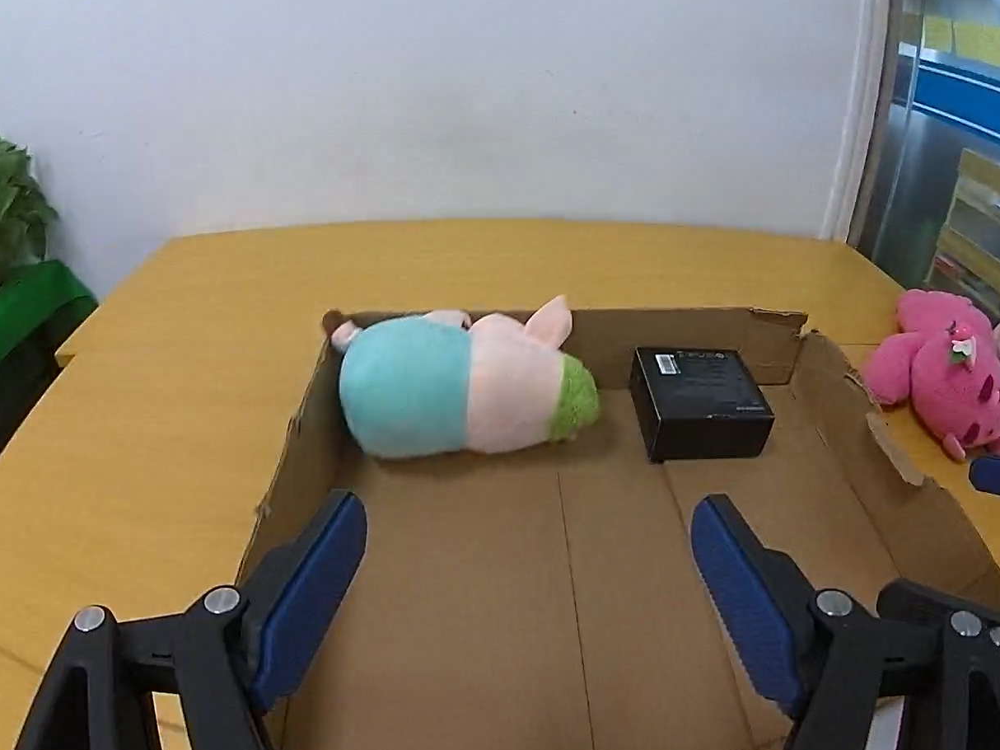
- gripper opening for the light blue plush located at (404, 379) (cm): 8.7
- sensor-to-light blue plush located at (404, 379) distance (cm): 32.5
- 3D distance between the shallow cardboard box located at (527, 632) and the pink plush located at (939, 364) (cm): 47.1
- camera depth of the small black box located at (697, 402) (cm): 37.8
